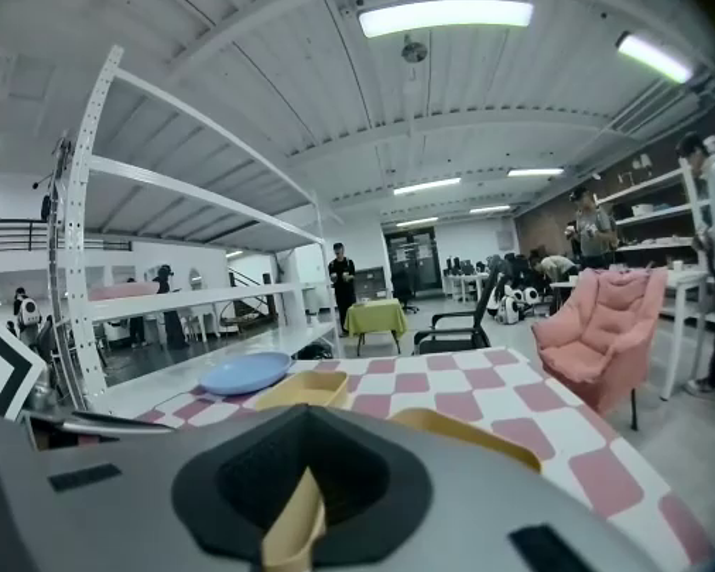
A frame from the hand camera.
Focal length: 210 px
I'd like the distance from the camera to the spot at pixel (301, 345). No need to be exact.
The depth is 129 centimeters.

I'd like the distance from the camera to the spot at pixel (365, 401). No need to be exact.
The depth is 35 centimeters.

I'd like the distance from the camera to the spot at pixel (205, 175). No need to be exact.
The depth is 113 centimeters.

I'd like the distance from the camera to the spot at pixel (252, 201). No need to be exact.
The depth is 171 centimeters.

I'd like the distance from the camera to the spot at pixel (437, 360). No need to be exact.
The depth is 49 centimeters.

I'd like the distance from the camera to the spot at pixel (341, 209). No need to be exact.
The depth is 464 centimeters.

